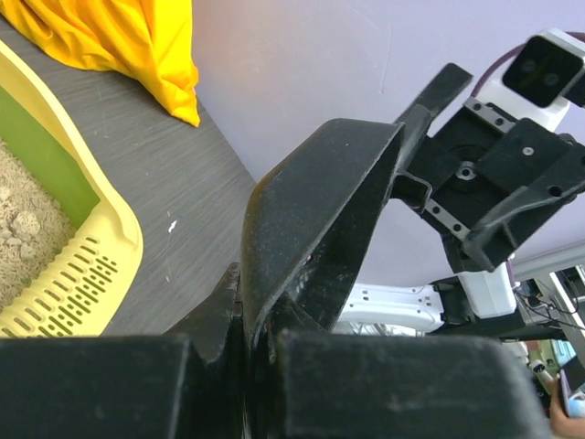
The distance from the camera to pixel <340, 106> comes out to 0.750m.
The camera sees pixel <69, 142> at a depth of 0.374m.
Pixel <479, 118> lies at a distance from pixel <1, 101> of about 0.450m.
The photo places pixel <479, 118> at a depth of 0.312m.
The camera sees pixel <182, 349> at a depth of 0.037m.
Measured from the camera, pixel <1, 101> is 0.379m away.
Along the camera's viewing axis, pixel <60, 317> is 0.334m out.
